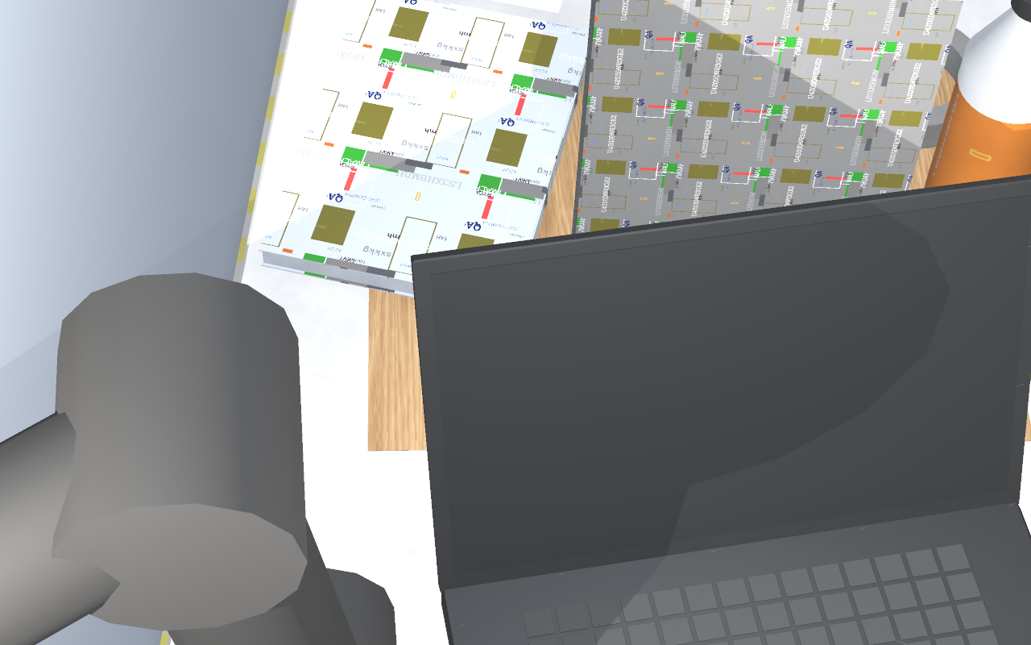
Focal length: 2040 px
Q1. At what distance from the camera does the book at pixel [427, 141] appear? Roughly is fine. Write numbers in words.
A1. One hundred thirty-six centimetres

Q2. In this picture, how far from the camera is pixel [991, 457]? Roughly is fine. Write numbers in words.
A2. One hundred twenty centimetres

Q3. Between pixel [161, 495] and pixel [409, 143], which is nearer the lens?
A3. Pixel [161, 495]

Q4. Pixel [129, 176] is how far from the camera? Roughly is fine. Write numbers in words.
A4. One hundred eighty-one centimetres

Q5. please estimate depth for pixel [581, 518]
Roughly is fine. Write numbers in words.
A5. One hundred sixteen centimetres

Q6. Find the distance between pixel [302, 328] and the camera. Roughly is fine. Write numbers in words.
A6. One hundred twenty-nine centimetres

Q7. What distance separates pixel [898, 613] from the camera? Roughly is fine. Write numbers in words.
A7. One hundred seventeen centimetres

